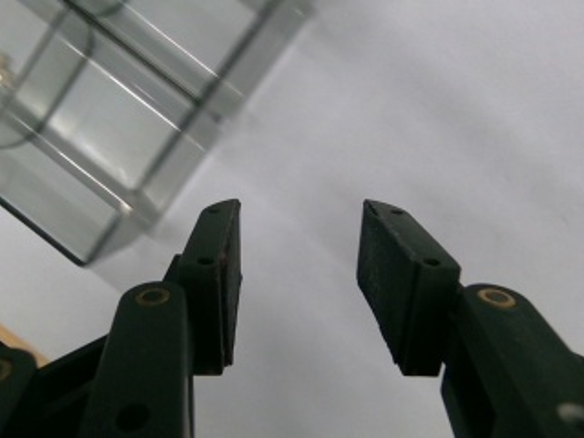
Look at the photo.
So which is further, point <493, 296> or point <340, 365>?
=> Point <340, 365>.
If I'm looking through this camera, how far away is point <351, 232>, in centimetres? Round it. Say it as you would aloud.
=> Sixteen centimetres.
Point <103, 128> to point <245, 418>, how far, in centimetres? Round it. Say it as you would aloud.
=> Fourteen centimetres.
